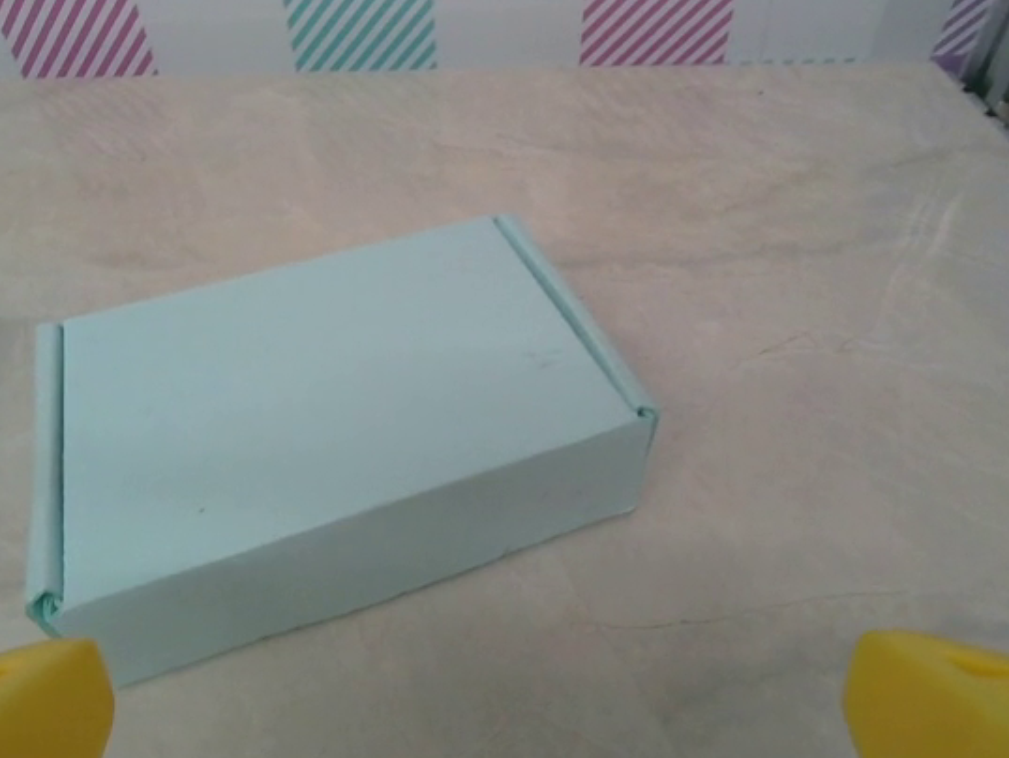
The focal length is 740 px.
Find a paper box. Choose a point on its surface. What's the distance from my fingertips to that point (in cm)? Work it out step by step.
Where the fingertips would meet: at (475, 674), depth ≈ 9.3 cm
Paper box: at (282, 449), depth ≈ 18.4 cm
Forward = object depth - fingertip depth = 18.4 - 9.3 = 9.1 cm
Right of the fingertips ≈ -4.7 cm
Down from the fingertips ≈ -2.2 cm
Total distance = √(forward² + right² + down²) = √(9.1² + (-4.7)² + (-2.2)²) = 10.5 cm
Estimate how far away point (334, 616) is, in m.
0.197
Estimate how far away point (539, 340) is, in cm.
20.7
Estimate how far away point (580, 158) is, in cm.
35.7
